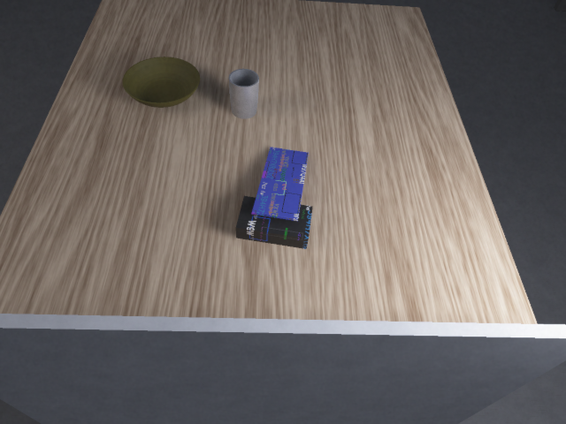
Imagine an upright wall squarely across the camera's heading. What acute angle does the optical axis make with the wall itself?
37 degrees
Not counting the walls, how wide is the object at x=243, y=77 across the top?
5.9 centimetres
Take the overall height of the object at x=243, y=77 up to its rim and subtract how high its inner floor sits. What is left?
8.2 centimetres
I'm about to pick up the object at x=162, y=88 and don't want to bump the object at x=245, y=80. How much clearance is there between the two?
7.7 centimetres
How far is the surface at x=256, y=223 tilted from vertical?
90 degrees
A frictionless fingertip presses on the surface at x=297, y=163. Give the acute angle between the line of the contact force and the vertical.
12 degrees
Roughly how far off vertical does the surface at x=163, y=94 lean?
90 degrees
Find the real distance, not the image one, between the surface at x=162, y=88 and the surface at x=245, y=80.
21.1 centimetres
